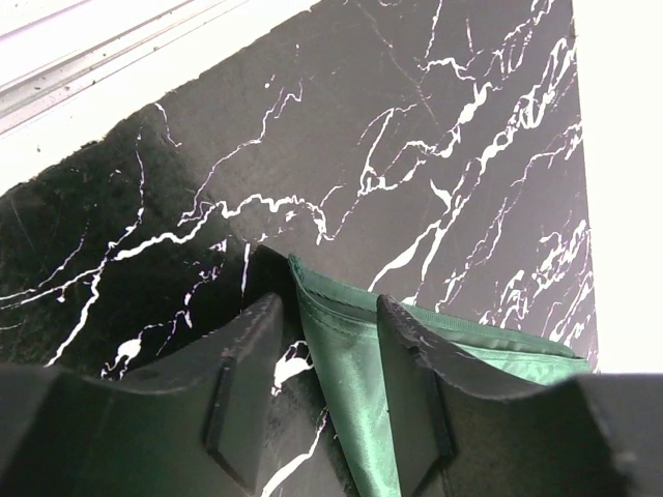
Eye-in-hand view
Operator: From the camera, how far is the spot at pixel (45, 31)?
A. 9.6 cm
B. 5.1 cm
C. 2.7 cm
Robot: A
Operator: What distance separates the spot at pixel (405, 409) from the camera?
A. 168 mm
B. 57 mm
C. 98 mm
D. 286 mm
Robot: C
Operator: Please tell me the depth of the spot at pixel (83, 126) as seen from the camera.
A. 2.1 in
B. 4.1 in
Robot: B
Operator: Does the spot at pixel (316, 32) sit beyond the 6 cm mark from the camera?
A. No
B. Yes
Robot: B
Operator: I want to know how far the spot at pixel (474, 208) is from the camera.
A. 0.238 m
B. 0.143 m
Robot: A
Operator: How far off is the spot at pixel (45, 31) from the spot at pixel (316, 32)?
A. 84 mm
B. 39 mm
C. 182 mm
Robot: A
